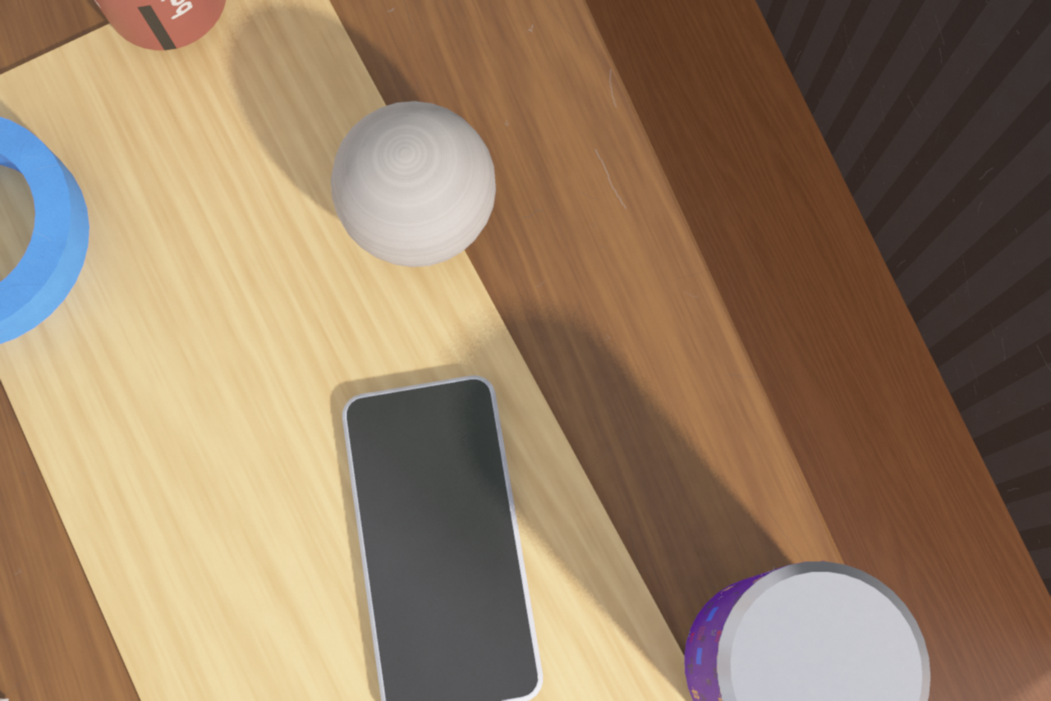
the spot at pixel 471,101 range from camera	601 mm
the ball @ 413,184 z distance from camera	514 mm
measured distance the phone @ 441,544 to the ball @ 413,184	156 mm
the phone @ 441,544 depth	541 mm
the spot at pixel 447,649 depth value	531 mm
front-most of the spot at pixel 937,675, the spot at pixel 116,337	The spot at pixel 116,337
